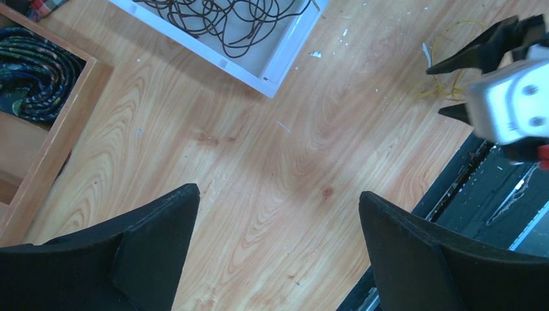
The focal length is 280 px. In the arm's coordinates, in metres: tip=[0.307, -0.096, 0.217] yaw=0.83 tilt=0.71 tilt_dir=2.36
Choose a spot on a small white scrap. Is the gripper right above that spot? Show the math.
Small white scrap: at (426, 50)
Spot straight below the gripper: (274, 146)
Offset right in the image ≈ 0.183 m
Offset up in the image ≈ 0.121 m
Image right, in the arm's axes = (cos(yaw), sin(yaw)) = (cos(0.83), sin(0.83)) = (0.675, 0.738)
Image up, in the arm's axes = (-sin(yaw), cos(yaw)) = (-0.738, 0.675)
Move = offset right × image right + offset up × image up = 0.183 × (0.675, 0.738) + 0.121 × (-0.738, 0.675) = (0.034, 0.217) m
Goal = tip + move = (0.307, -0.096) + (0.034, 0.217) = (0.341, 0.121) m
Length of the move = √(0.034² + 0.217²) = 0.220 m
Lined up (within 0.02 m)? 0.220 ≥ 0.02, so no
